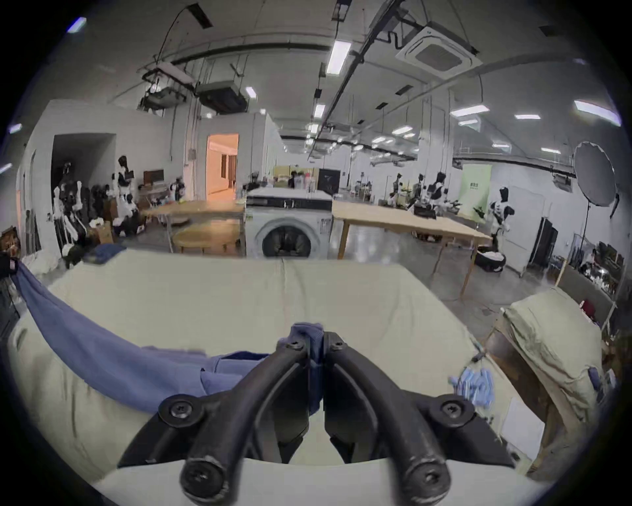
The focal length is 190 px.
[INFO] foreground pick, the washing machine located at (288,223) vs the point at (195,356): the point at (195,356)
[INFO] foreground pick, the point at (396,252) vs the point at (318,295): the point at (318,295)
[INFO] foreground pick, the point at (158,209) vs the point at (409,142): the point at (158,209)
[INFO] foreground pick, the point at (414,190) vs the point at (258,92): the point at (414,190)
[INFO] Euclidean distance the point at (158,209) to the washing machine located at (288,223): 118cm
